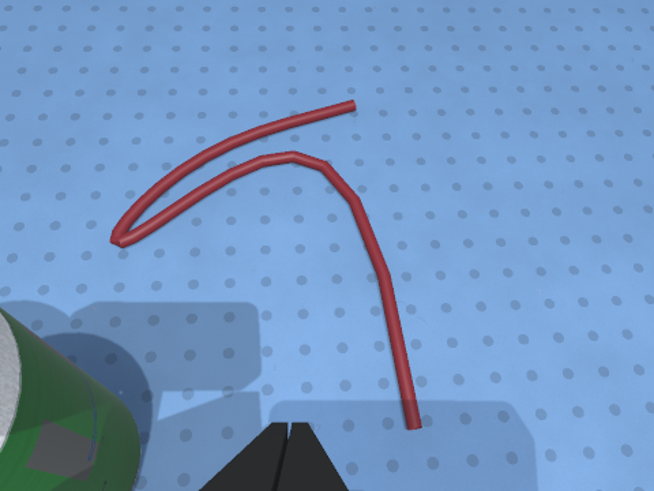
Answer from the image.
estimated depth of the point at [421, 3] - 36.8 centimeters
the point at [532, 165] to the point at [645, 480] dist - 16.6 centimeters
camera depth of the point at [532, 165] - 31.1 centimeters
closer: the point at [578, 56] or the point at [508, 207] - the point at [508, 207]
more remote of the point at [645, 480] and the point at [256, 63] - the point at [256, 63]
